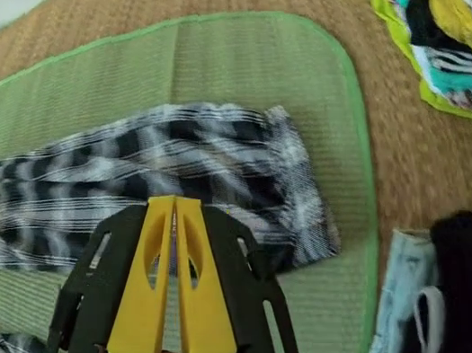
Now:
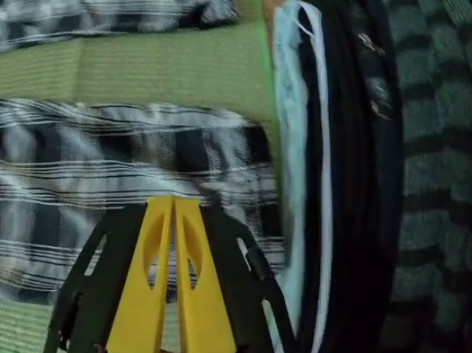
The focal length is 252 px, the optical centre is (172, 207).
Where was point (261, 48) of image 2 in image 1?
[363, 300]
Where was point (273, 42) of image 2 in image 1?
[381, 286]
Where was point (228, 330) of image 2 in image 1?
on the gripper
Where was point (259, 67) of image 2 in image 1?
[354, 331]
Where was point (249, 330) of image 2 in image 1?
on the gripper
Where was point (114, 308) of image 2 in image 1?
on the gripper
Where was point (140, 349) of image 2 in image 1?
on the gripper
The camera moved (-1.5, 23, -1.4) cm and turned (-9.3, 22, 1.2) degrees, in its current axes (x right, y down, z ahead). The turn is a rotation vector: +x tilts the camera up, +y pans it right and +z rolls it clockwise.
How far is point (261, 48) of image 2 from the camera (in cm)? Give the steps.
Match in image 1: (363, 300)
Lens distortion: too large to triangulate
Depth by eye: about 25.1 cm
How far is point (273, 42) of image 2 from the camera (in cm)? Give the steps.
Match in image 1: (381, 286)
Lens distortion: too large to triangulate
Depth by eye: about 25.0 cm
